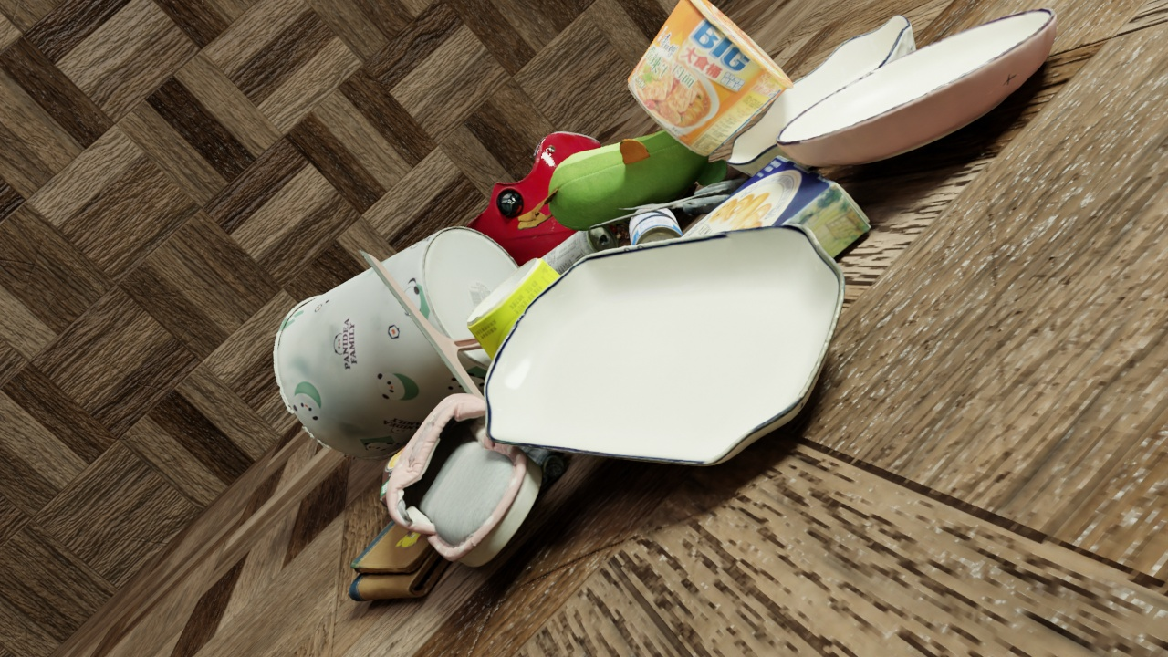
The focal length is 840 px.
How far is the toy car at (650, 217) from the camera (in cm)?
107.3
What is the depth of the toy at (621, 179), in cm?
96.2
